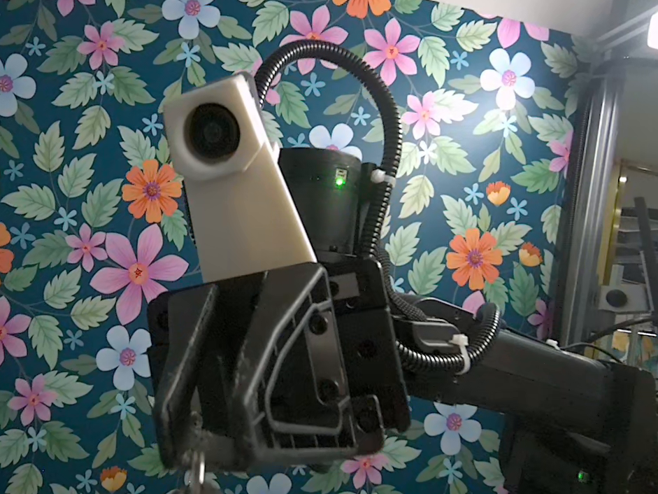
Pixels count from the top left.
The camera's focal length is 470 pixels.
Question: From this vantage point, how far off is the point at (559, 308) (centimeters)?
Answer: 83.5

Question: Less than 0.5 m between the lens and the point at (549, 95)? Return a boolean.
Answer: False

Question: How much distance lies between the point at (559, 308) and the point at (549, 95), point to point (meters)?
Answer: 0.311

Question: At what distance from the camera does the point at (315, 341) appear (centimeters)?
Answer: 17.3

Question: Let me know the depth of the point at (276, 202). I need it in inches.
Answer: 7.7

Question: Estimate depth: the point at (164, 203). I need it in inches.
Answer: 26.2

